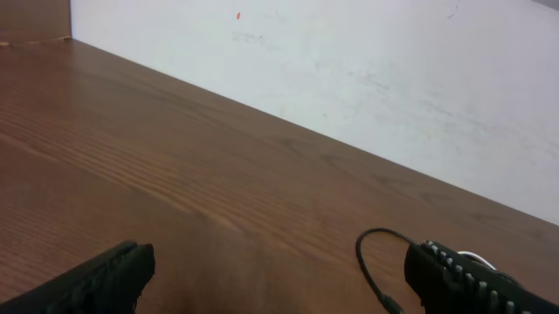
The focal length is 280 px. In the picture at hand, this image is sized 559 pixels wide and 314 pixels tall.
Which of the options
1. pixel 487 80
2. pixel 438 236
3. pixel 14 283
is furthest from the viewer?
pixel 487 80

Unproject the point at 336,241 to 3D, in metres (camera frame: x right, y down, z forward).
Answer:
(0.070, 0.107, 0.362)

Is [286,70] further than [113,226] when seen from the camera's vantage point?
Yes

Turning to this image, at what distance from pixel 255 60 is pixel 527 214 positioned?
0.692 m

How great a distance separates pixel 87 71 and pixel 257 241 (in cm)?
46.1

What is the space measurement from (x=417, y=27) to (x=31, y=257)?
0.612 m

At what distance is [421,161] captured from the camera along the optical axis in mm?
618

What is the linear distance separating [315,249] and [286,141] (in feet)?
0.826

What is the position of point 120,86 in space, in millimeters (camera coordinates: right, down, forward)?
(-294, -129, 513)

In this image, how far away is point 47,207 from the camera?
10.67 inches

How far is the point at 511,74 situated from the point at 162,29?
0.678 meters

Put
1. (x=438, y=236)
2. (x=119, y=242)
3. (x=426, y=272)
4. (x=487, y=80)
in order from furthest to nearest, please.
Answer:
(x=487, y=80), (x=438, y=236), (x=119, y=242), (x=426, y=272)

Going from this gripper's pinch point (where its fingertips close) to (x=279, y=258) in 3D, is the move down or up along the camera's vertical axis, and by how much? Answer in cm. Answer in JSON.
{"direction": "down", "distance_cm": 7.7}

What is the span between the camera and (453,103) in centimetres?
55.1

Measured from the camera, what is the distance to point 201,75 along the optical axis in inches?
24.04

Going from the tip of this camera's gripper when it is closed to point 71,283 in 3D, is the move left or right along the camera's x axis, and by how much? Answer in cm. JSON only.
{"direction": "left", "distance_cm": 4.8}

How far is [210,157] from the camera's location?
422 mm

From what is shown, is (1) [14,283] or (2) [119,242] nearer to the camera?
(1) [14,283]

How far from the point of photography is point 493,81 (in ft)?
1.713

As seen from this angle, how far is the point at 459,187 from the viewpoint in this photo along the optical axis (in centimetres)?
63.1

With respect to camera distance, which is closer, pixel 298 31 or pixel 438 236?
pixel 438 236

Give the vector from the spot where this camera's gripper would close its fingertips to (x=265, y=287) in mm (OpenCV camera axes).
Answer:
(-15, 93, 180)

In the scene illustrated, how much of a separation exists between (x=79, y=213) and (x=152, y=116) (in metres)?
0.224

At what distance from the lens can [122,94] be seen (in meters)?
0.491

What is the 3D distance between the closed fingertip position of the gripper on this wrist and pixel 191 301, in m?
0.188

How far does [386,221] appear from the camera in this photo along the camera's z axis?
1.418 ft

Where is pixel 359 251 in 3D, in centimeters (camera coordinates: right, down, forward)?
(9.7, 11.8, 35.5)
